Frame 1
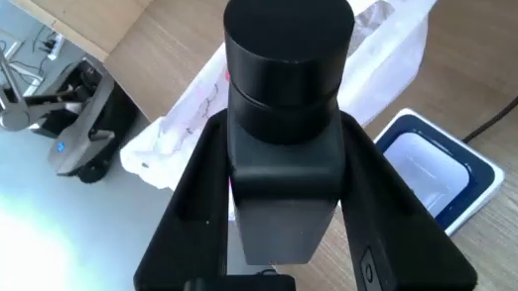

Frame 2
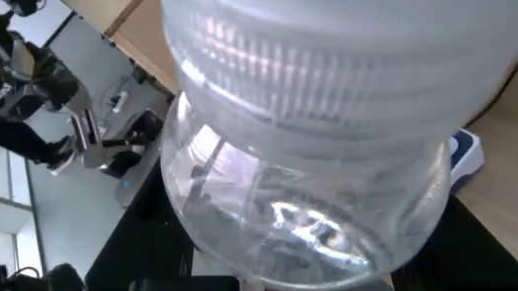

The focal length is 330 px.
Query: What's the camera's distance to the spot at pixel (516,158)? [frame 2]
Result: 41.0 centimetres
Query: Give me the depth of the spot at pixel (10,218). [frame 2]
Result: 270.8 centimetres
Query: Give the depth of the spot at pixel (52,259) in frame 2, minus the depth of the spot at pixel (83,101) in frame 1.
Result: 77.9 centimetres
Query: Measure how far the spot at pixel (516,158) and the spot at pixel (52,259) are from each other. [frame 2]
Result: 274.0 centimetres
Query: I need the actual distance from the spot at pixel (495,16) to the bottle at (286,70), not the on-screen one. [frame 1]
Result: 36.5 centimetres
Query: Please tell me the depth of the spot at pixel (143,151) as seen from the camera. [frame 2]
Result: 174.9 centimetres
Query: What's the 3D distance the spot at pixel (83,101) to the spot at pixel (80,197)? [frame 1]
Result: 54.6 centimetres
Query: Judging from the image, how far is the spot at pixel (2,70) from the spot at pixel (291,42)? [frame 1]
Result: 163.1 centimetres
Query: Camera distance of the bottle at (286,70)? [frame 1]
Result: 7.8 centimetres
